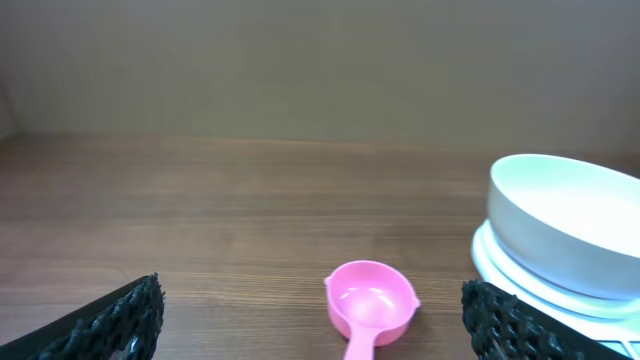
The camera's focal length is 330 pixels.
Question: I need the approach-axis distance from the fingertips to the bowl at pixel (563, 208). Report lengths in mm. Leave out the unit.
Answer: 233

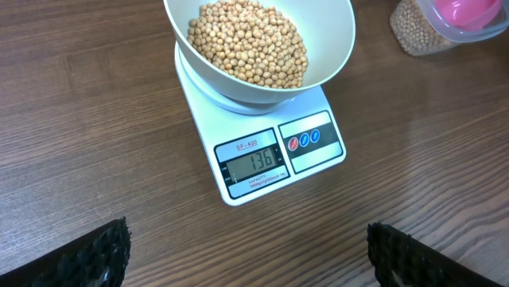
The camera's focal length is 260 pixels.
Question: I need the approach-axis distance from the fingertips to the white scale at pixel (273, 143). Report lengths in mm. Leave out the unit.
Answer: 170

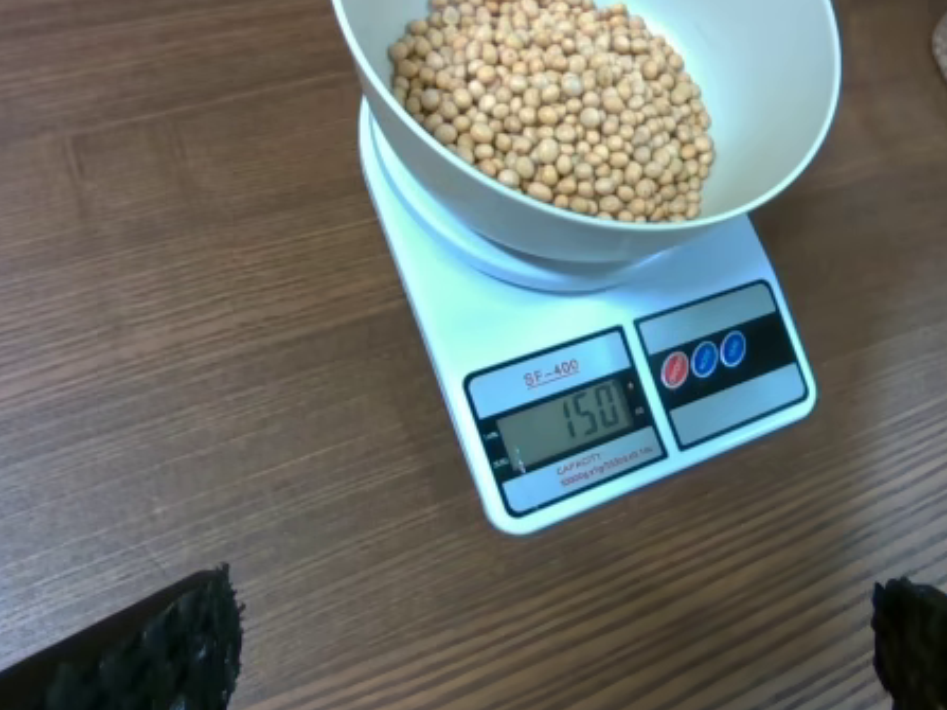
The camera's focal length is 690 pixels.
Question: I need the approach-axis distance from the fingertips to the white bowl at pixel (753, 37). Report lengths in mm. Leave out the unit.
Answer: 222

